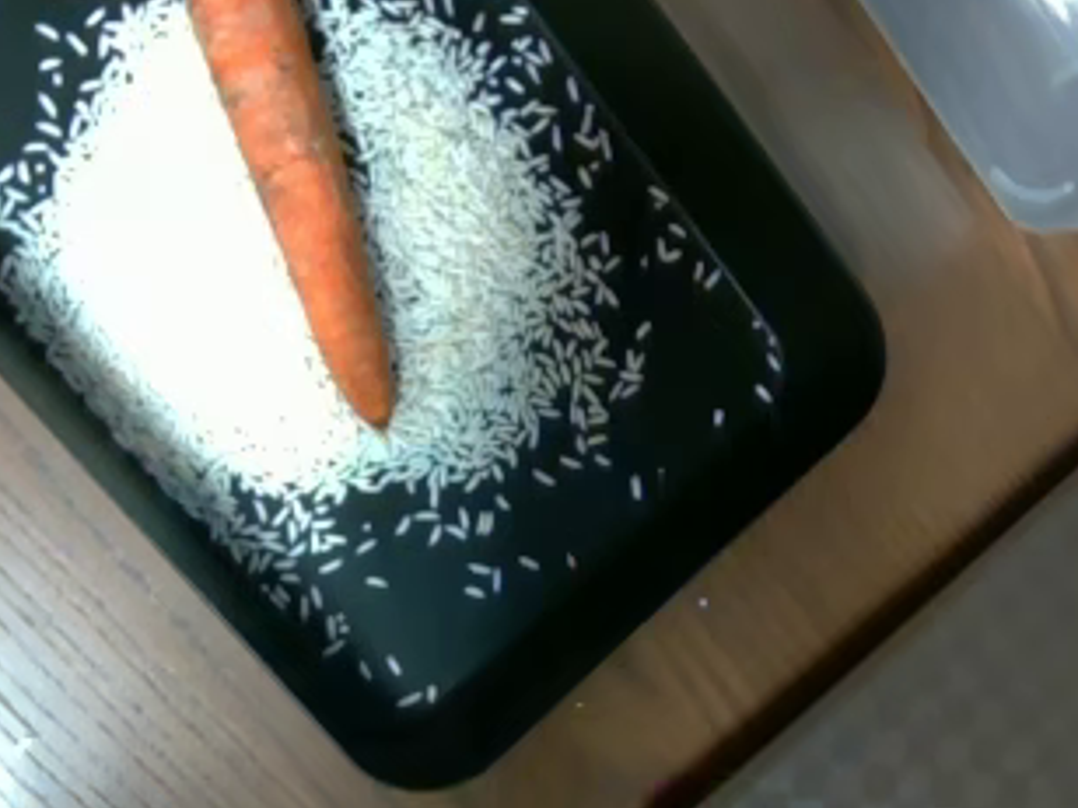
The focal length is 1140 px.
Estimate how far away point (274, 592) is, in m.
0.32
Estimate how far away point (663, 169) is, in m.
0.33
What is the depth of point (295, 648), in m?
0.32
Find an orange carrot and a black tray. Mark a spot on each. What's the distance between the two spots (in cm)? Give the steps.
Orange carrot: pixel (243, 5), depth ≈ 28.0 cm
Black tray: pixel (761, 379), depth ≈ 34.6 cm
Gap across the image ≈ 16.6 cm
Depth gap = 34.6 - 28.0 = 6.6 cm
Total distance = sqrt(gap across the image^2 + depth gap^2) = sqrt(16.6^2 + 6.6^2) = 17.9 cm
